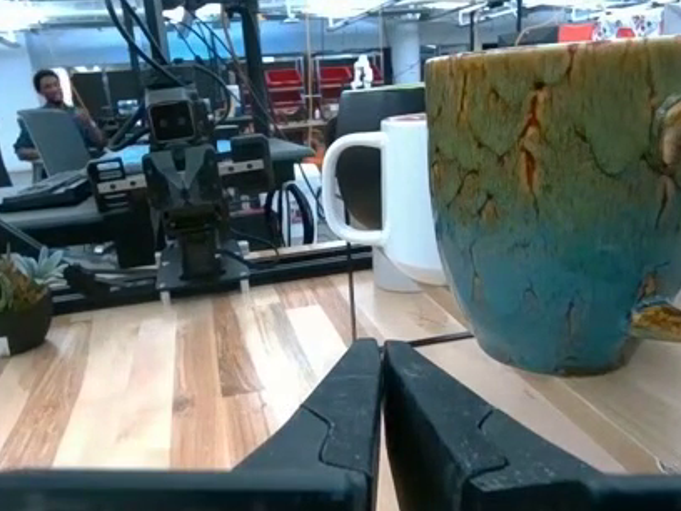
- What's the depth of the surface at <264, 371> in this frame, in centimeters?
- I'd estimate 54.6 cm.
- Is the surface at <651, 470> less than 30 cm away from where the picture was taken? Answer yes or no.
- yes
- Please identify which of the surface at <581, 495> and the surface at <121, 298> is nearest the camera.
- The surface at <581, 495> is closer to the camera.
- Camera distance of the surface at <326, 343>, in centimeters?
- Maybe 60.2 cm.
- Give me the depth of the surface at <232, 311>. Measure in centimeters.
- Estimated at 72.0 cm.
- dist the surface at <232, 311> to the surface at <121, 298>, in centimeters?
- I get 18.0 cm.
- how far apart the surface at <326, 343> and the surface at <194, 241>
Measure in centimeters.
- They're about 30.0 cm apart.
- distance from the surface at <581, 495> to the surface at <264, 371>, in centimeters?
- I'd say 52.9 cm.
